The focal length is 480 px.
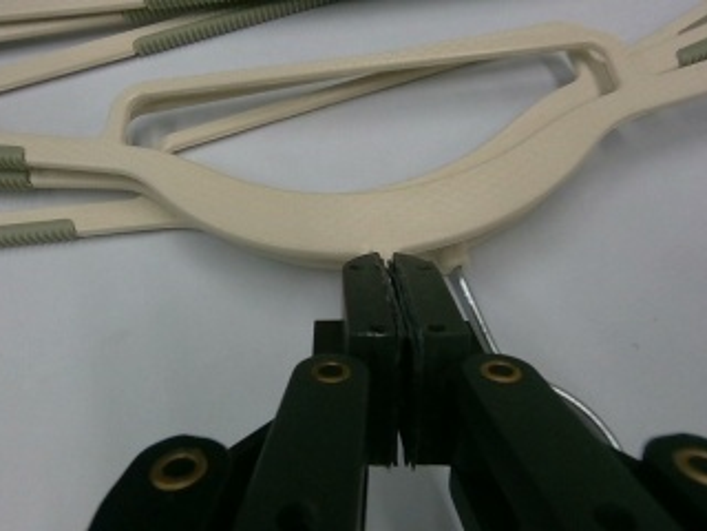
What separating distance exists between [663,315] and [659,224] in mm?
27

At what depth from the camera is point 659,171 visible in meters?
0.139

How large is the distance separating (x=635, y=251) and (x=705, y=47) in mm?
76

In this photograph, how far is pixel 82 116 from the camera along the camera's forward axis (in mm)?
166

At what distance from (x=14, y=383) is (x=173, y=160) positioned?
0.239 feet

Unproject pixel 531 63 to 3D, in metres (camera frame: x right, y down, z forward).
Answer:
(0.060, -0.068, 0.162)

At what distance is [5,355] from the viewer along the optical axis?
0.418 feet

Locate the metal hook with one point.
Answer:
(473, 317)

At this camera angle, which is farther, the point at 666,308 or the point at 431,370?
the point at 666,308

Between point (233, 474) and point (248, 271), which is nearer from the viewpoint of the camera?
point (233, 474)

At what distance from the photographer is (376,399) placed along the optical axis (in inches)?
2.99

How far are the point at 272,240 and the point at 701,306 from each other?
10.7cm

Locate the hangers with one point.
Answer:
(407, 211)

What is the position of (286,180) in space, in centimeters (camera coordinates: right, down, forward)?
(-2.1, -2.6, 14.7)

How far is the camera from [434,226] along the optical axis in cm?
10.3

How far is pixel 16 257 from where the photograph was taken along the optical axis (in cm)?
14.1

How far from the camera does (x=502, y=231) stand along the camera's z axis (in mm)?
132

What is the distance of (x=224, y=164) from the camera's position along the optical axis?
0.152 metres

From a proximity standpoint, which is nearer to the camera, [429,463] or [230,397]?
[429,463]
